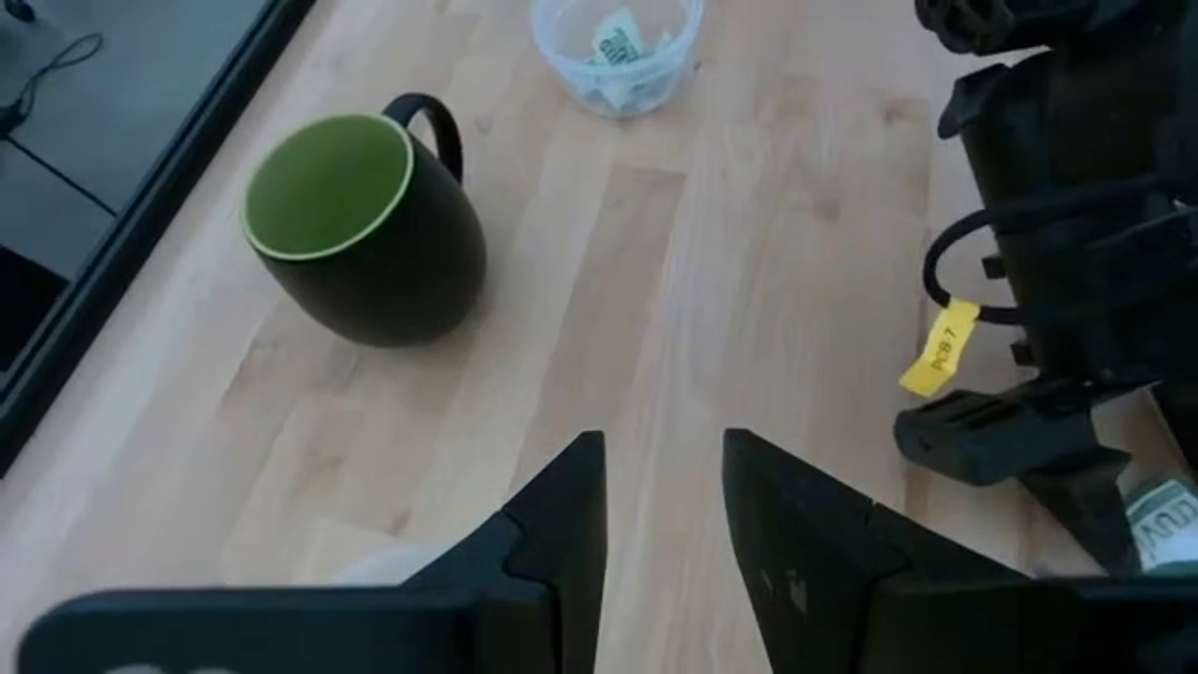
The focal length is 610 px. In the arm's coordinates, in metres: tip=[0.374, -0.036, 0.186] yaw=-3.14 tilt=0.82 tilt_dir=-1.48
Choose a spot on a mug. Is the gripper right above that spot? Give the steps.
Mug: at (350, 195)
Where the gripper would land: (665, 568)
Gap right in the image ≈ -0.150 m
Gap up in the image ≈ 0.171 m
Image right, in the arm's axes = (cos(yaw), sin(yaw)) = (cos(-3.14), sin(-3.14)) = (-1.000, -0.002)
Image up, in the arm's axes = (-sin(yaw), cos(yaw)) = (0.002, -1.000)
Move = gap right × image right + gap up × image up = -0.150 × (-1.000, -0.002) + 0.171 × (0.002, -1.000) = (0.150, -0.171) m
Target = tip + move = (0.374, -0.036) + (0.150, -0.171) = (0.524, -0.207) m
Length of the move = √(0.150² + (-0.171)²) = 0.227 m
Lined up (within 0.02 m)? 0.227 ≥ 0.02, so no
